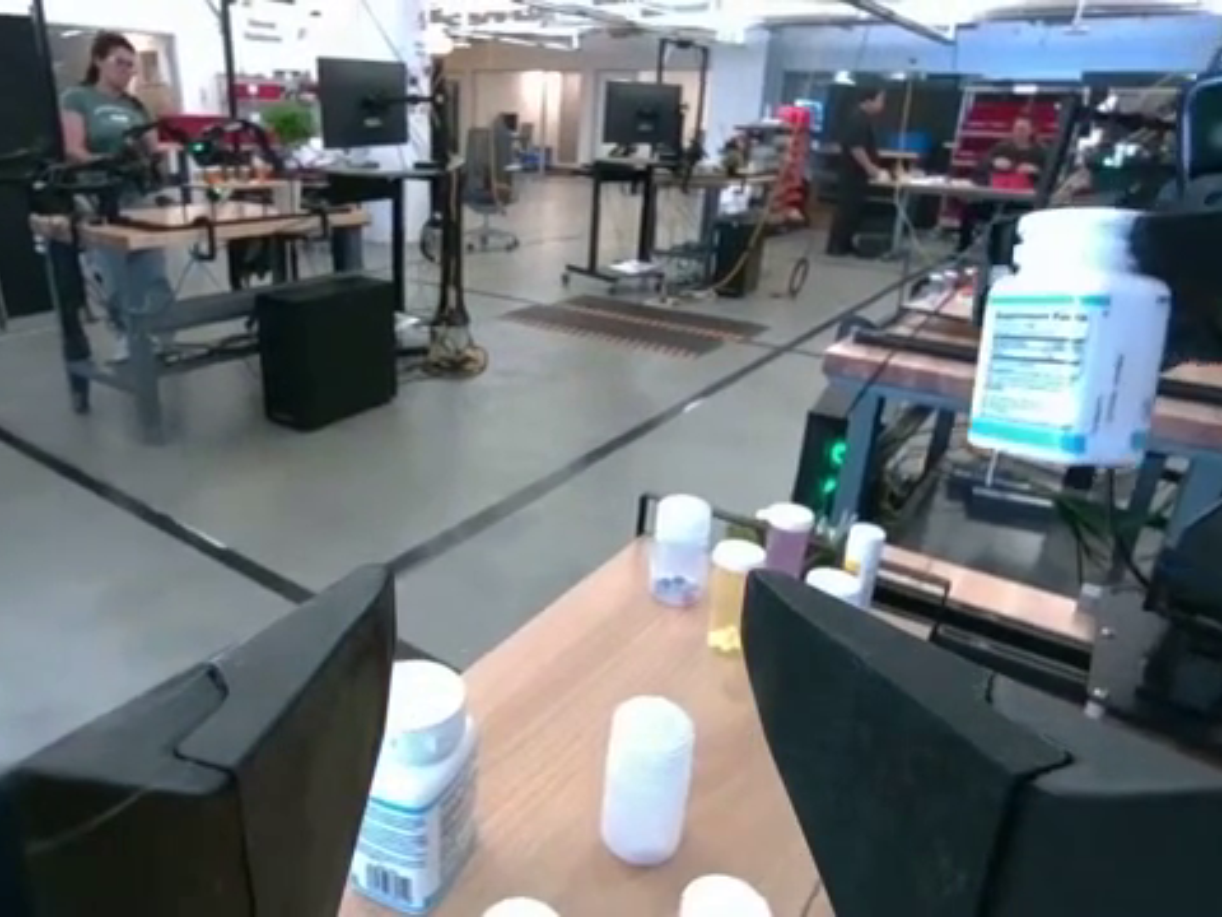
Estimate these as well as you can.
<question>Cropping away the lower part of the picture bit by bit, which of the bigger white bottle at (x=1078, y=314) or the white cap at (x=734, y=548) is the last to remain?</question>
<answer>the bigger white bottle</answer>
<question>In a top-to-bottom list of what's in the photo, would the bigger white bottle at (x=1078, y=314) be placed after the white cap at (x=734, y=548)?</question>
<answer>no</answer>
<question>From this camera angle, which side of the white cap at (x=734, y=548) should you avoid searching to find the bigger white bottle at (x=1078, y=314): left or right?</question>
<answer>left</answer>
<question>Which of the white cap at (x=734, y=548) or the bigger white bottle at (x=1078, y=314) could the wrist camera touch with a shorter straight move?</question>
<answer>the bigger white bottle</answer>
<question>To approach the bigger white bottle at (x=1078, y=314) from the side facing the white cap at (x=734, y=548), do I come in from the right or left, in the camera view?</question>
<answer>left</answer>
<question>If a photographer sorted just the white cap at (x=734, y=548) and the bigger white bottle at (x=1078, y=314) into near and far layers, would the bigger white bottle at (x=1078, y=314) go in the background or the foreground?</question>
<answer>the foreground</answer>
